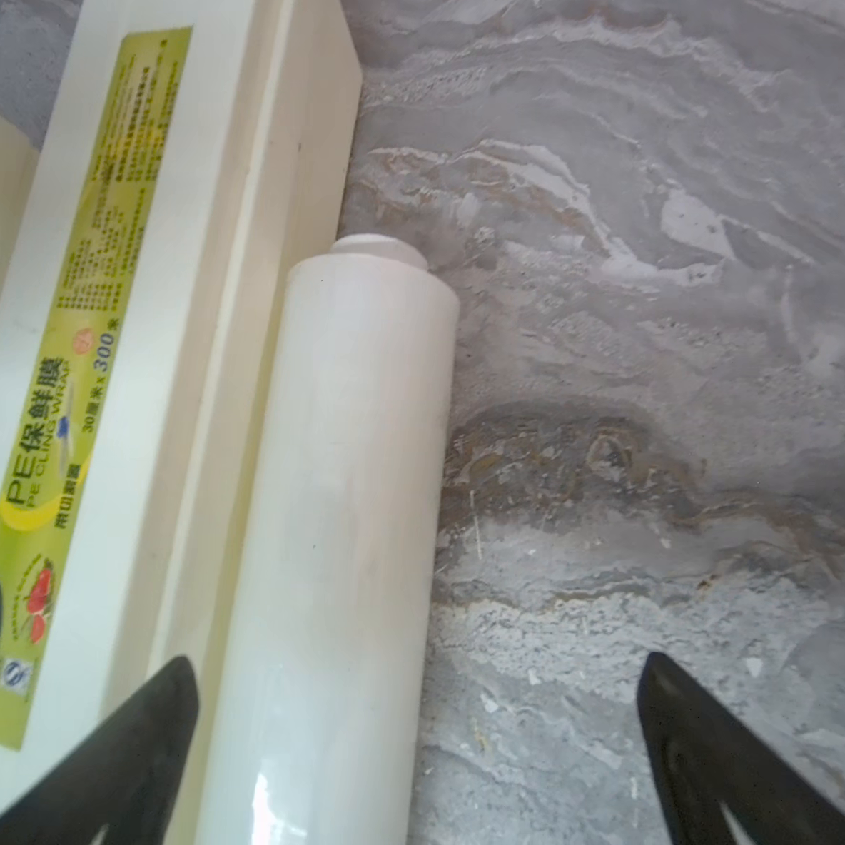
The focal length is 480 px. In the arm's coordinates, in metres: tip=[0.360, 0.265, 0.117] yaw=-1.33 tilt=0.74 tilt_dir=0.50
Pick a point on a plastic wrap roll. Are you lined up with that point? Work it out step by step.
Plastic wrap roll: pixel (314, 736)
Spot straight below the gripper: (482, 612)
Gap right in the image ≈ -0.041 m
Gap up in the image ≈ -0.025 m
Image right, in the arm's axes = (cos(yaw), sin(yaw)) = (cos(-1.33), sin(-1.33)) = (0.238, -0.971)
Image up, in the arm's axes = (-sin(yaw), cos(yaw)) = (0.971, 0.238)
Move = gap right × image right + gap up × image up = -0.041 × (0.238, -0.971) + (-0.025) × (0.971, 0.238) = (-0.034, 0.034) m
Goal = tip + move = (0.360, 0.265) + (-0.034, 0.034) = (0.326, 0.299) m
Length of the move = √((-0.034)² + 0.034²) = 0.048 m
Lined up (within 0.02 m)? 0.048 ≥ 0.02, so no
